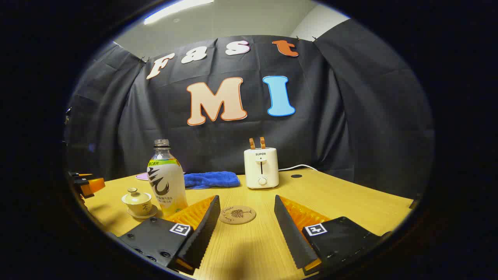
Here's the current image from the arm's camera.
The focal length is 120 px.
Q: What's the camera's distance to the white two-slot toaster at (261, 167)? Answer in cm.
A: 46.1cm
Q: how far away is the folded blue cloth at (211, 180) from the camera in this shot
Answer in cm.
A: 51.1cm
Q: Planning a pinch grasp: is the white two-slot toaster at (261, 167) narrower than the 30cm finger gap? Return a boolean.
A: True
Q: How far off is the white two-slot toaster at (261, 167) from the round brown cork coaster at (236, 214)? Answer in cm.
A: 23.3cm
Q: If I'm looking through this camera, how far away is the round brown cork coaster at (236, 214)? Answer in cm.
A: 26.7cm
